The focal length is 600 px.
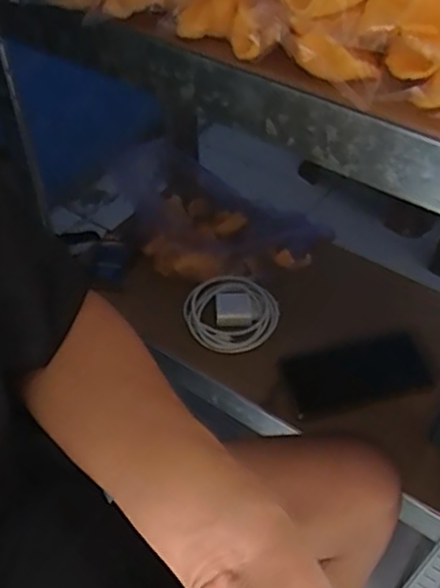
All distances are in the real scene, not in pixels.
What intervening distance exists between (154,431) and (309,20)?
253mm

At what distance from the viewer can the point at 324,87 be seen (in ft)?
1.259

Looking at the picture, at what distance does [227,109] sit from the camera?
0.446m

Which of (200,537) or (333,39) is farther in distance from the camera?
(333,39)

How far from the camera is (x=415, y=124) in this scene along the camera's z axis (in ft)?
1.204

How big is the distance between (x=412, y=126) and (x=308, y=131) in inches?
2.85

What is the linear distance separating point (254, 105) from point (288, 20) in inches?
2.59

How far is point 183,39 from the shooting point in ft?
1.384

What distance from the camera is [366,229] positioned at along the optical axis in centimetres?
136.1

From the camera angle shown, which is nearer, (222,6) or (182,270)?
(222,6)

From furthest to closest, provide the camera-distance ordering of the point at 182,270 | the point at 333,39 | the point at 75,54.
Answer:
the point at 182,270 → the point at 75,54 → the point at 333,39

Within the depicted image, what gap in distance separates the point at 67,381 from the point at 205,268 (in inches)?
17.43

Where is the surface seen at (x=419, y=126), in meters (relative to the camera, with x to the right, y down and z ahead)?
(0.121, -0.101, 0.366)

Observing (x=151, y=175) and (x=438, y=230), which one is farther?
(x=438, y=230)

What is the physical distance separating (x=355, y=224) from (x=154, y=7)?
1007 mm

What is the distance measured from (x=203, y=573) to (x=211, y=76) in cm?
32.7

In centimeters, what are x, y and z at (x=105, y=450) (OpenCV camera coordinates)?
(-6.0, 8.2, 31.1)

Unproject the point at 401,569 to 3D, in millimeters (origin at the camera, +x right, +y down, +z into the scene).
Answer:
(261, 396, 842)

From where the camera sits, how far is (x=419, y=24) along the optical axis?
34.8cm

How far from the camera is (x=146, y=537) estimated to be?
29.2 cm

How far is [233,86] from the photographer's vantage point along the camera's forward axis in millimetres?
426

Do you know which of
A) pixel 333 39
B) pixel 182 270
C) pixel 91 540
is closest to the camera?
pixel 333 39

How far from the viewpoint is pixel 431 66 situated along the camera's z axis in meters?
0.347
